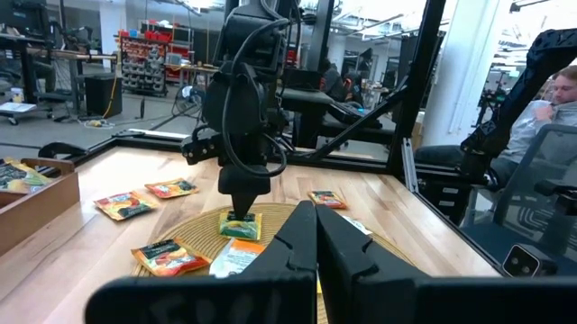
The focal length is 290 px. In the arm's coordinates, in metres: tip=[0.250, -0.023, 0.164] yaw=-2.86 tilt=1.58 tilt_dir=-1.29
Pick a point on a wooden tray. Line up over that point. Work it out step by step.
Wooden tray: at (29, 210)
Going straight down, the gripper lands: below the picture
Offset right in the picture ≈ -0.323 m
Offset up in the picture ≈ 0.229 m
Picture right, in the arm's axes = (cos(yaw), sin(yaw)) = (cos(-2.86), sin(-2.86)) = (-0.961, -0.278)
Picture up, in the arm's axes = (-sin(yaw), cos(yaw)) = (0.278, -0.961)
Move = offset right × picture right + offset up × picture up = -0.323 × (-0.961, -0.278) + 0.229 × (0.278, -0.961) = (0.374, -0.130) m
Goal = tip + move = (0.250, -0.023) + (0.374, -0.130) = (0.624, -0.153) m
Length of the move = √(0.374² + (-0.130)²) = 0.396 m
Lined up already (within 0.02 m)? 0.396 ≥ 0.02, so no
